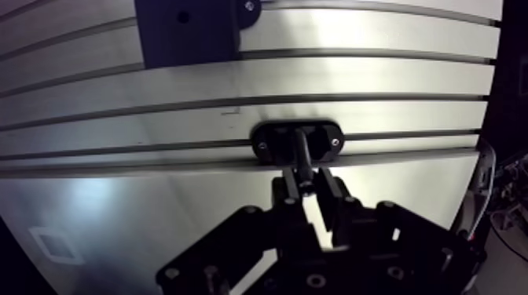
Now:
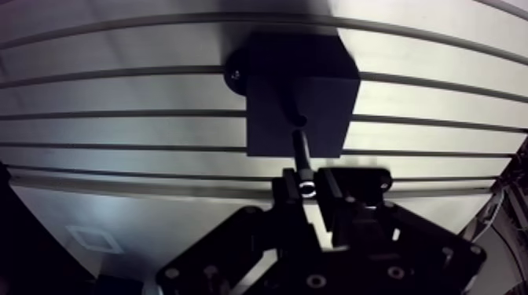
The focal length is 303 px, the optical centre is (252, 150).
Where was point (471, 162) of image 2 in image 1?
[440, 108]
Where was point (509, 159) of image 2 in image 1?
[485, 104]
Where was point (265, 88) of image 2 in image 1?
out of view
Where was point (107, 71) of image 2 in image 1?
[59, 37]
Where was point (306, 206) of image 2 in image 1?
[256, 177]
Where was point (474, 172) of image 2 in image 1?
[449, 124]
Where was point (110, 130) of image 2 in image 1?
[60, 99]
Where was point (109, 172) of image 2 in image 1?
[63, 152]
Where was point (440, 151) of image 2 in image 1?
[395, 92]
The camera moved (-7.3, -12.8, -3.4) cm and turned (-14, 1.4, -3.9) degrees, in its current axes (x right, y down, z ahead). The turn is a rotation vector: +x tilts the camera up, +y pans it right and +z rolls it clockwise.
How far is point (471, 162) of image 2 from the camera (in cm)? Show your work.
In image 1: (440, 108)
Lens distortion: too large to triangulate
Estimated depth ≈ 33.6 cm
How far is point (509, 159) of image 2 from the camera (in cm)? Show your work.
In image 1: (485, 104)
Lens distortion: too large to triangulate
Estimated depth ≈ 33.0 cm
